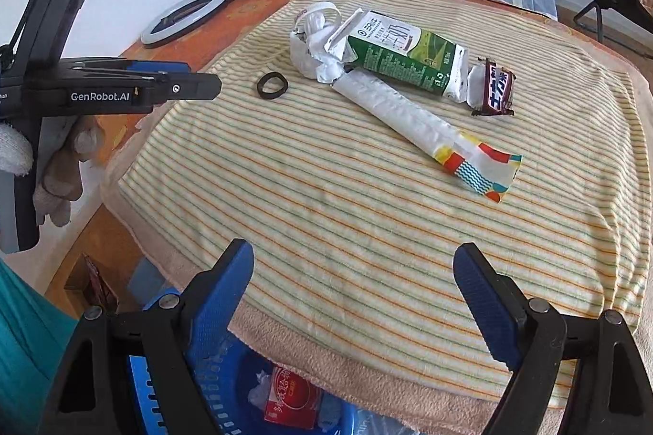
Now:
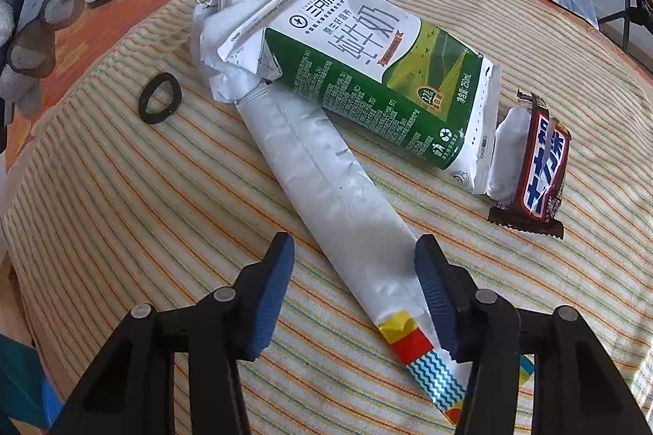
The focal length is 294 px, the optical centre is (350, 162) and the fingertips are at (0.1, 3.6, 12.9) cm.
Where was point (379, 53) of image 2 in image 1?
[403, 46]
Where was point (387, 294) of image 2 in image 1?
[434, 140]
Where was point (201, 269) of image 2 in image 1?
[332, 155]
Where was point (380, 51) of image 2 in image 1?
[403, 45]
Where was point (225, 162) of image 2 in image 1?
[332, 109]
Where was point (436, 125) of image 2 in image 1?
[435, 71]
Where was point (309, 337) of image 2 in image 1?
[393, 171]
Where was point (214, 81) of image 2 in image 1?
[319, 68]
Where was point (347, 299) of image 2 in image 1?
[413, 151]
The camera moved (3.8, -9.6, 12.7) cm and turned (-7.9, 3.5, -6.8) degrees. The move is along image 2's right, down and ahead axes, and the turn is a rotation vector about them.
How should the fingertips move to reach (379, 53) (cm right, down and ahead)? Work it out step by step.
Match in image 1: (403, 46)
Lens distortion: too large to triangulate
Estimated depth: about 13.5 cm
Right of the camera: about 1.4 cm
Down from the camera: about -5.3 cm
From the fingertips = (right, down, depth) - fingertips = (1.4, -5.3, 13.5) - (0.1, 3.6, 12.9) = (1.3, -8.9, 0.6) cm
Would closing now pinch that exact spot? no
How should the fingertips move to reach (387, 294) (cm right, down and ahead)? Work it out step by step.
Match in image 1: (434, 140)
Lens distortion: small
Without the rotation = (434, 140) rotated by (7.9, -3.5, 6.8) degrees = (421, 108)
Shift in y = 108 - 294 = -186 px
Pixels from centre = 108 - 162 = -54 px
Depth = (focal length * move down - pixels from centre * move ahead) / shift = (294 * (-9.6) - (-54) * 12.7) / (-186) = (-2822.4 - (-685.8)) / (-186) = -2136.6 / (-186) = 11.5 cm
Right of the camera: about 1.5 cm
Down from the camera: about 5.6 cm
From the fingertips = (right, down, depth) - fingertips = (1.5, 5.6, 11.5) - (0.1, 3.6, 12.9) = (1.4, 2.0, -1.4) cm
Would closing now pinch that exact spot? maybe
